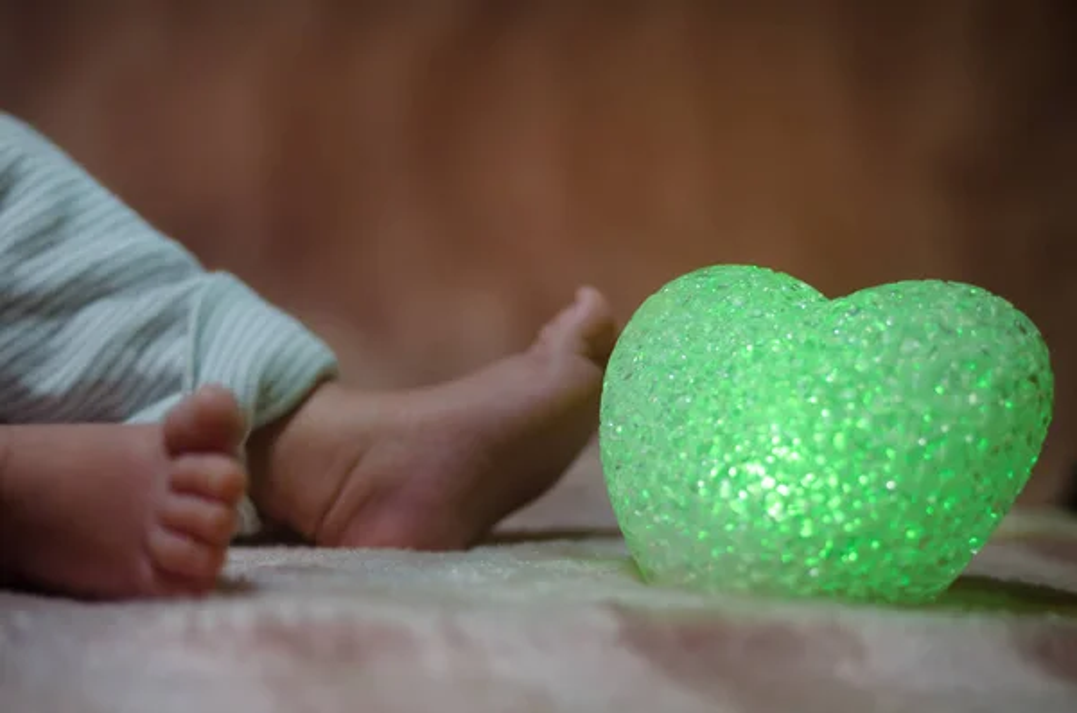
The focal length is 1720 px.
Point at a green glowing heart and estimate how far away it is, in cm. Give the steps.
Position in the image: (819, 431)
Edge pixels: (604, 446), (1049, 417)
Span in pixels = √((1049 − 604)² + (446 − 417)²) = 446 px
True span ≈ 9.5 cm
Distance from the camera = focal length × true span ÷ span in pixels = 1720 × 9.5 ÷ 446 = 36.6 cm
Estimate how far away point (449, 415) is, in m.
0.500
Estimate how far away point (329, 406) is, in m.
0.501
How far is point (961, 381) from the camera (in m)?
0.360
